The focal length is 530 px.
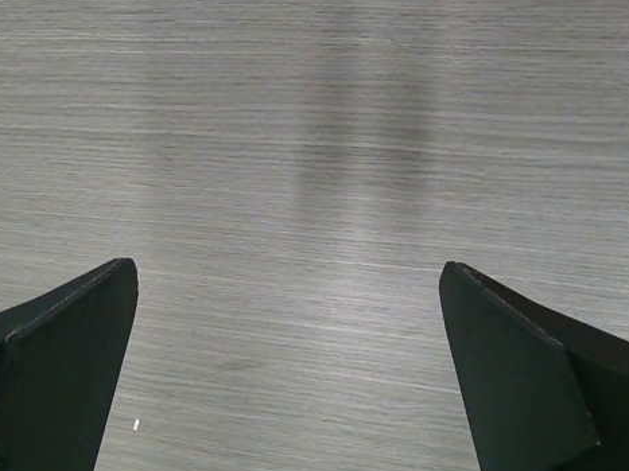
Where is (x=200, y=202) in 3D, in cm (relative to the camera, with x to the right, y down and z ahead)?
(-6.7, -1.9, 30.5)

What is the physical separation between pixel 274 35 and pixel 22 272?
0.727ft

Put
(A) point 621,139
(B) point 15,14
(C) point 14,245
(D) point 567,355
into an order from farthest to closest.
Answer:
(C) point 14,245 → (B) point 15,14 → (A) point 621,139 → (D) point 567,355

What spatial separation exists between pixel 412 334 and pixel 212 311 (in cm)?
11.8

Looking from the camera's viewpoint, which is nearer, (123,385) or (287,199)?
(287,199)

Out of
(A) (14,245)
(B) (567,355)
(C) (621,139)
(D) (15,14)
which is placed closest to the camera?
(B) (567,355)

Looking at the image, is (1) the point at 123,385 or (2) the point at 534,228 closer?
(2) the point at 534,228

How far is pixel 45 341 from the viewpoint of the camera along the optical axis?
3.73 inches

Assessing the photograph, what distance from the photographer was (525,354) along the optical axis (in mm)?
98

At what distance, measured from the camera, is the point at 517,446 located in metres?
0.102

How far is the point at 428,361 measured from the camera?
0.301m

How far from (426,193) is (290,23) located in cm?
11.6

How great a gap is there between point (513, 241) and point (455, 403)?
3.83 inches

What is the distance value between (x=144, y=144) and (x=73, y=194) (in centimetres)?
5.8

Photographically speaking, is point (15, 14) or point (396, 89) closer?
point (396, 89)

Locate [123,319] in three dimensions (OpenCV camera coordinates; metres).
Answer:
(-0.050, 0.022, 0.138)

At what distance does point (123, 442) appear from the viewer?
1.143 ft

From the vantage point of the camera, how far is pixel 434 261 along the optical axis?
28.9 centimetres

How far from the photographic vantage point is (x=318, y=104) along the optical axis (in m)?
0.282

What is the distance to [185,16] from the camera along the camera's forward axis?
284 mm

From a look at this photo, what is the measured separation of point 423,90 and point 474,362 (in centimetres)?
18.1

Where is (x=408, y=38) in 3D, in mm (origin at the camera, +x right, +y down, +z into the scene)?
(48, -102, 268)

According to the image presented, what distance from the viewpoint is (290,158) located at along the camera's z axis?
291mm
